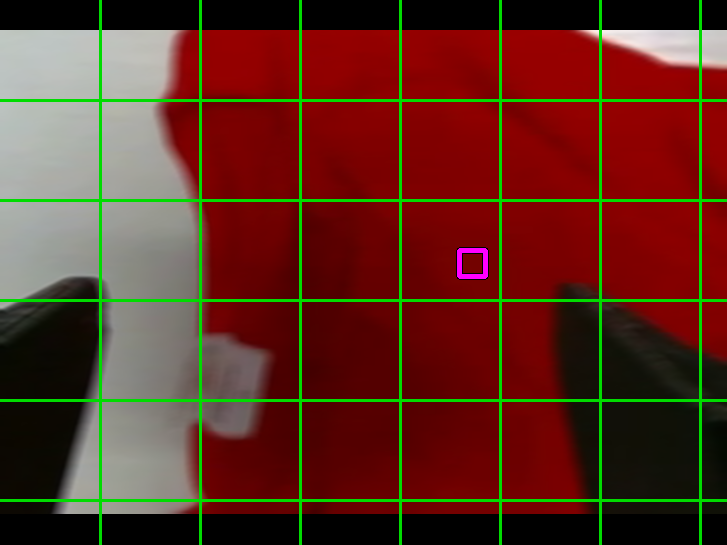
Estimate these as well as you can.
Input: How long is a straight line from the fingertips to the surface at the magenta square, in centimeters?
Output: 11.3cm
